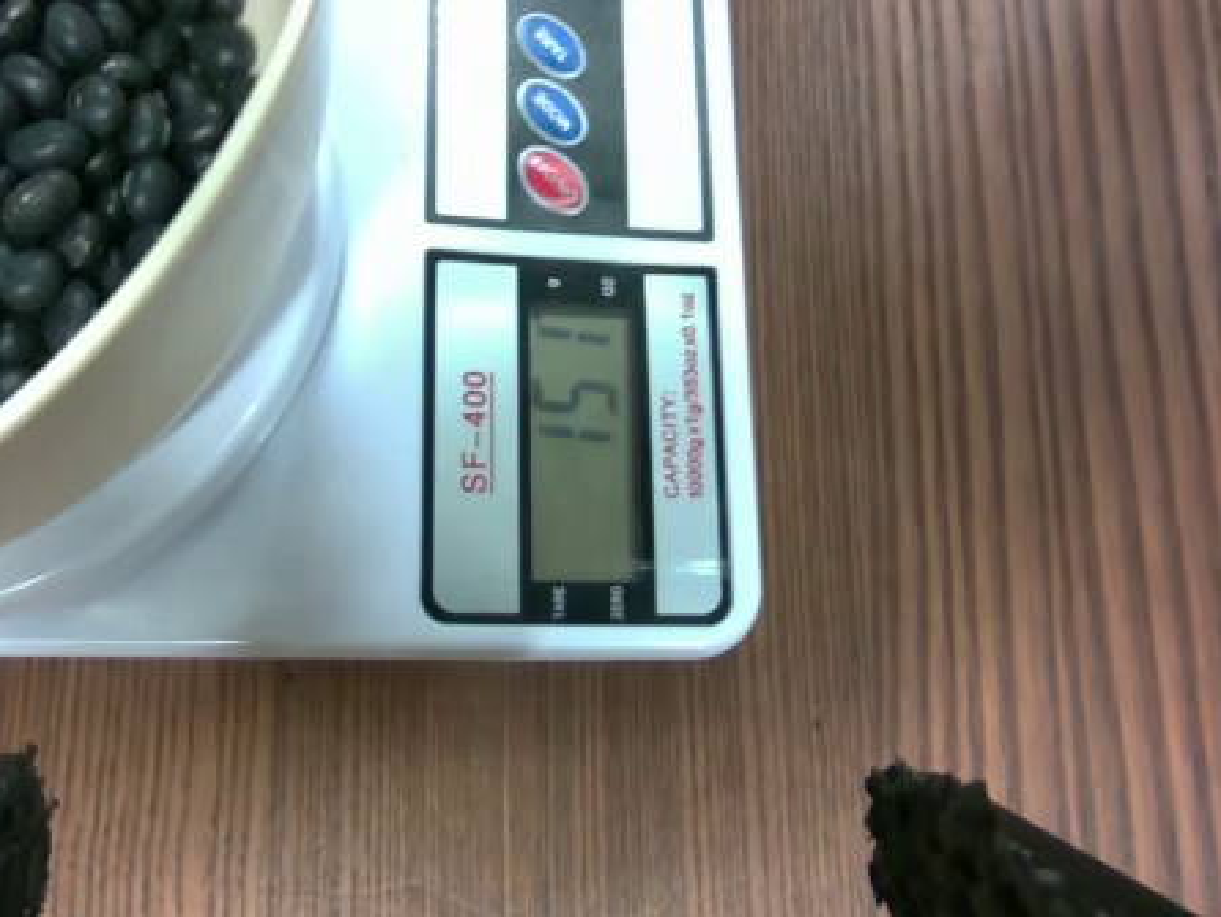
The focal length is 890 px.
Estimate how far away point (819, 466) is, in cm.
18.1
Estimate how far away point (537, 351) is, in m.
0.16
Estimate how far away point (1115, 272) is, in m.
0.19
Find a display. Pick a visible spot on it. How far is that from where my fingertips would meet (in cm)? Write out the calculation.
Where the fingertips would meet: at (472, 810), depth ≈ 9.5 cm
Display: at (584, 548), depth ≈ 15.8 cm
Ahead = object depth - fingertip depth = 15.8 - 9.5 = 6.3 cm
Right of the fingertips ≈ 1.9 cm
Down from the fingertips ≈ -2.4 cm
Straight-line distance = √(ahead² + right² + down²) = √(6.3² + 1.9² + (-2.4)²) = 7.0 cm
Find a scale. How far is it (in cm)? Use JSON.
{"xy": [444, 483], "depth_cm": 15.6}
